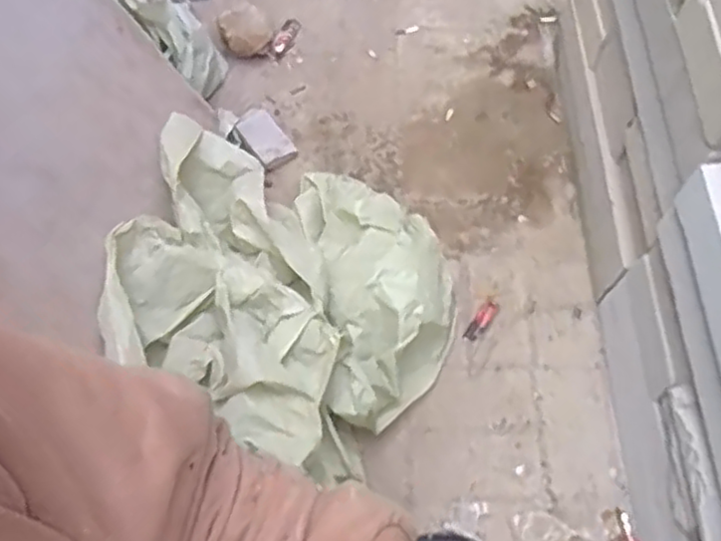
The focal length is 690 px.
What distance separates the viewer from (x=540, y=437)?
3.520 ft

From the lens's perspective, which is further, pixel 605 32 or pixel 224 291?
pixel 605 32

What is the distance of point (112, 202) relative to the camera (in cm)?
99.2

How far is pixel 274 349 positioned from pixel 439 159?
54.2 cm

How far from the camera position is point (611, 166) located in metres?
1.095

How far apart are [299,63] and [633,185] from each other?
2.313 feet

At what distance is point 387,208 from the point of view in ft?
3.666

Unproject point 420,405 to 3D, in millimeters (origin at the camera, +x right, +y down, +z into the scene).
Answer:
(95, 212, 1088)

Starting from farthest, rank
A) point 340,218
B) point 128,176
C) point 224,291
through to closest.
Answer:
point 340,218
point 128,176
point 224,291

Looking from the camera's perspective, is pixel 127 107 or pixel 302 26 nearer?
pixel 127 107

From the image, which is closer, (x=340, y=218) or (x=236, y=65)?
(x=340, y=218)

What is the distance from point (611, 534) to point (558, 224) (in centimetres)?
51.3

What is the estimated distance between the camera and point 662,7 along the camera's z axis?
910mm

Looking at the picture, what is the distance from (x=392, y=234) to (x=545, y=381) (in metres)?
0.342

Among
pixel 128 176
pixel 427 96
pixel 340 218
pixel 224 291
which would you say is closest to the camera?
pixel 224 291

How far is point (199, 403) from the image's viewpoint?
341mm

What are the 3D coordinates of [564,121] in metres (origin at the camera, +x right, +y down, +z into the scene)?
(0.383, -0.281, 1.297)

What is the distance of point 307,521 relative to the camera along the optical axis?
0.342 metres

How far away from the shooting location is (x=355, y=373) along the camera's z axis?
978 millimetres

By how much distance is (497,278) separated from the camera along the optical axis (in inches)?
46.73

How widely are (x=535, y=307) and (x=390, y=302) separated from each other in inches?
10.69

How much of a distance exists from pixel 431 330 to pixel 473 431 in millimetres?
174

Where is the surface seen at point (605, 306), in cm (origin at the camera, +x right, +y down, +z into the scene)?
(39.7, 5.8, 111.7)
